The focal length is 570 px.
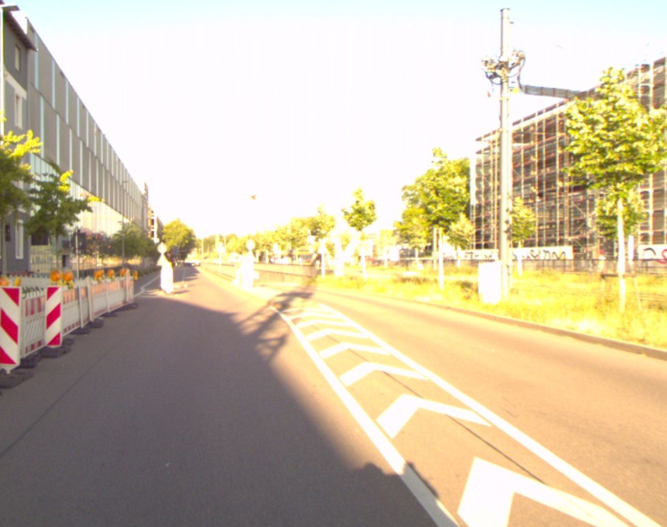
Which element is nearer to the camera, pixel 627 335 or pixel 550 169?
pixel 627 335

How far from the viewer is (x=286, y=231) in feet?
210

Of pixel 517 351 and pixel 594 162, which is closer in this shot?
pixel 517 351

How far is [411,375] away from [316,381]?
1.43m

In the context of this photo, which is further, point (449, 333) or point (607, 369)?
point (449, 333)

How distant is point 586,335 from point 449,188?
1409 cm

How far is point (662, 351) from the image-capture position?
10172 mm

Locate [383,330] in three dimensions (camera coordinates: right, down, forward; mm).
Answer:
(945, 1529, 13499)

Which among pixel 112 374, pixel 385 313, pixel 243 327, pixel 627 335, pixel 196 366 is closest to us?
pixel 112 374

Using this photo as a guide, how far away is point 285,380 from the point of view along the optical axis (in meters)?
7.91

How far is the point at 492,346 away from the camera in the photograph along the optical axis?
11369 mm

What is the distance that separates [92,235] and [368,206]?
34.1 meters

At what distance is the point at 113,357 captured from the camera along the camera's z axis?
9479 mm

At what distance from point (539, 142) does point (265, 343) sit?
260ft

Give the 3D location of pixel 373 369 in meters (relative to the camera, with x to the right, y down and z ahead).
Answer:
(0.49, 1.59, 8.88)

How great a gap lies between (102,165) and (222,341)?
193ft

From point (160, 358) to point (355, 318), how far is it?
24.8 feet

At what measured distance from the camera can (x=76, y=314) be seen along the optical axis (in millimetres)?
11586

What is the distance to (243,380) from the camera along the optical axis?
7.79 m

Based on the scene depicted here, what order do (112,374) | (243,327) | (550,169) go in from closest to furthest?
1. (112,374)
2. (243,327)
3. (550,169)

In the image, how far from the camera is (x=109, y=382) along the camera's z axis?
7465mm

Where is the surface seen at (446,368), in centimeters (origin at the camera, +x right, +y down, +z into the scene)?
(154, 157, 911)

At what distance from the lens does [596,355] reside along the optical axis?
1040 centimetres
